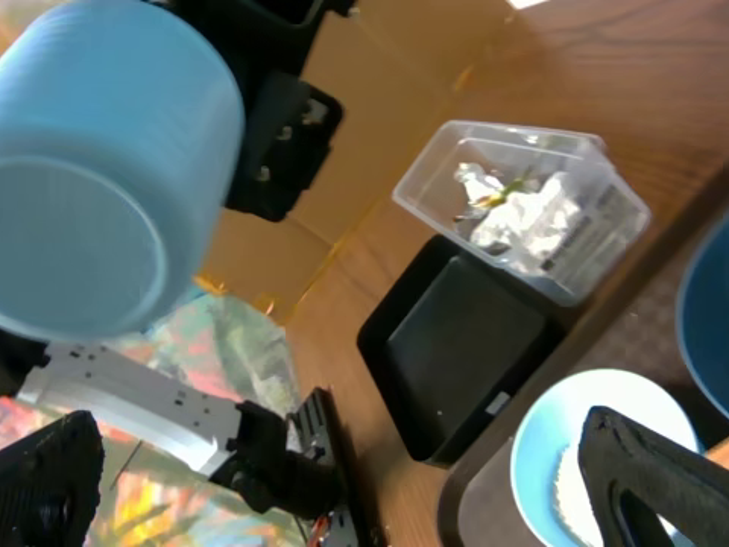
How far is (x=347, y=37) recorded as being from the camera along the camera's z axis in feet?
3.02

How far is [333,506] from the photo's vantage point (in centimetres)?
54.5

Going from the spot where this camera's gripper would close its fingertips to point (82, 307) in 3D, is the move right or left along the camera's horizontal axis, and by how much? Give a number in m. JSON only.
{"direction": "left", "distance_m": 0.057}

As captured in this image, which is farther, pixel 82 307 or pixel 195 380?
pixel 195 380

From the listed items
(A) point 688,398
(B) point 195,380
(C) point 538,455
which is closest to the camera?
(A) point 688,398

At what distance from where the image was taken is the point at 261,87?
0.21 m

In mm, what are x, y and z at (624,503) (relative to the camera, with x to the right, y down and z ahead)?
(42, 37, 82)

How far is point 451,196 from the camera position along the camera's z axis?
67.9 centimetres

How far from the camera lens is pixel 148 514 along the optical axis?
118.9cm

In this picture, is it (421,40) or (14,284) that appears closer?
(14,284)

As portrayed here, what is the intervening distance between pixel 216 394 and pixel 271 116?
1.03 m

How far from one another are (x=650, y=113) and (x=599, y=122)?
6.4 centimetres

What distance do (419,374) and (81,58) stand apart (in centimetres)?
52.3

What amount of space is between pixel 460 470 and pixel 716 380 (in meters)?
0.22

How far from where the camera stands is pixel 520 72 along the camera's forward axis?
80.9 cm

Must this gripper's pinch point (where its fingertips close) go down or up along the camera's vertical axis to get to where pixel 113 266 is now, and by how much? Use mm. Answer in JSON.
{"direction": "up", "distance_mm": 36}

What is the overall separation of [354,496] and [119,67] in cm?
52.7

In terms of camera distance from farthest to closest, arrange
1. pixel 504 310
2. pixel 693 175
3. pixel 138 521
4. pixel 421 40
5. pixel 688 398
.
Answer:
pixel 138 521 → pixel 421 40 → pixel 504 310 → pixel 693 175 → pixel 688 398

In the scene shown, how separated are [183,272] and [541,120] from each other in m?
0.66

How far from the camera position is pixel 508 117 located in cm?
75.6

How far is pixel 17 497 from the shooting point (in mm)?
73

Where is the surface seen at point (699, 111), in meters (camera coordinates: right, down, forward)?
(0.303, -0.147, 0.464)

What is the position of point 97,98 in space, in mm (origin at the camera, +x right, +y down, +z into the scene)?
(-57, -37, 100)

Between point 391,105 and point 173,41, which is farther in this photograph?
point 391,105

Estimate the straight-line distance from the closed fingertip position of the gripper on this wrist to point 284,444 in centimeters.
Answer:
47.0

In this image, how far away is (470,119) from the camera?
868mm

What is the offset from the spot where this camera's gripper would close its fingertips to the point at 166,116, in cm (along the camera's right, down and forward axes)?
(-3.9, -7.1, 1.6)
